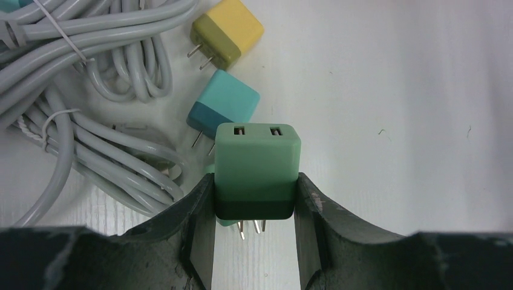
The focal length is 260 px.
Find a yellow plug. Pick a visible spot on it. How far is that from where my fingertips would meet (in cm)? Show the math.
Where the fingertips would meet: pixel (257, 178), depth ≈ 14.9 cm
Yellow plug: pixel (227, 31), depth ≈ 19.7 cm
Ahead = object depth - fingertip depth = 19.7 - 14.9 = 4.8 cm
Right of the fingertips ≈ -2.3 cm
Down from the fingertips ≈ -10.5 cm
Total distance = sqrt(ahead^2 + right^2 + down^2) = sqrt(4.8^2 + (-2.3)^2 + (-10.5)^2) = 11.8 cm
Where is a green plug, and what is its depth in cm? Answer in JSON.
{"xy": [257, 147], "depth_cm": 11.7}
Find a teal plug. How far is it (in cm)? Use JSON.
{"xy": [225, 105], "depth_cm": 19.2}
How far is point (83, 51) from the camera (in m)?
0.142
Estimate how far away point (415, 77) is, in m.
0.295
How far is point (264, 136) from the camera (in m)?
0.119
